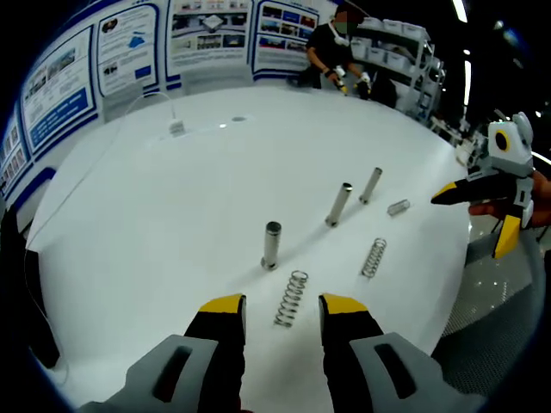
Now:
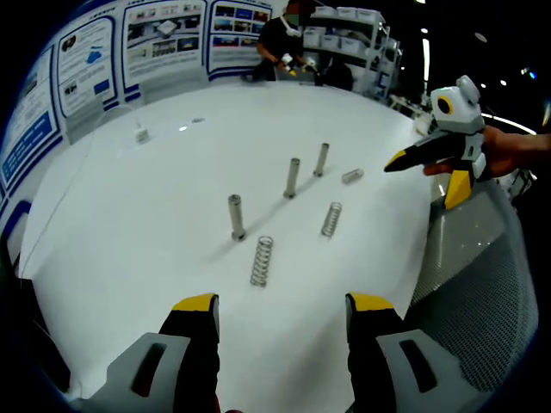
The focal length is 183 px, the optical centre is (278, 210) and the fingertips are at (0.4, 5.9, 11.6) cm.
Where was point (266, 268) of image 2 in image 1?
[295, 307]
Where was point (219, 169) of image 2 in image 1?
[256, 180]
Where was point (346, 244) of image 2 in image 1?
[384, 285]
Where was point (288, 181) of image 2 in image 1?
[334, 207]
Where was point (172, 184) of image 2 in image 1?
[202, 188]
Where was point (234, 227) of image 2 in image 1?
[266, 255]
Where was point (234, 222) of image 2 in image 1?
[268, 251]
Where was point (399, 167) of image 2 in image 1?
[446, 201]
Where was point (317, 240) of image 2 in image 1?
[355, 280]
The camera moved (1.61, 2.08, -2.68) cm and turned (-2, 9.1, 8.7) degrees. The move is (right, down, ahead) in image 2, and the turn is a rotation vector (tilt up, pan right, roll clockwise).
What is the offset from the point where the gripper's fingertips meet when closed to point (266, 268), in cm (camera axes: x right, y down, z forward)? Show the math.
In image 1: (295, 307)
Lens distortion: too large to triangulate
Depth by eye: about 18.0 cm
Right of the camera: about -1.2 cm
Down from the camera: about 5.9 cm
Offset = (right, down, depth) - fingertips = (-1.2, 5.9, 18.0) - (0.4, 5.9, 11.6) = (-1.6, 0.0, 6.4) cm
Would closing now pinch that exact spot? no
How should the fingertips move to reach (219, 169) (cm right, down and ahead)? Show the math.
In image 1: (256, 180)
Lens distortion: small
Corrected for the turn = (256, 180) rotated by (2, -9.1, -8.7) degrees = (221, 178)
Parallax in y = 178 - 169 = 9 px, too small to triangulate
Depth by eye: about 28.3 cm
Right of the camera: about -9.8 cm
Down from the camera: about -6.7 cm
Offset = (right, down, depth) - fingertips = (-9.8, -6.7, 28.3) - (0.4, 5.9, 11.6) = (-10.2, -12.6, 16.7) cm
Would closing now pinch that exact spot? no
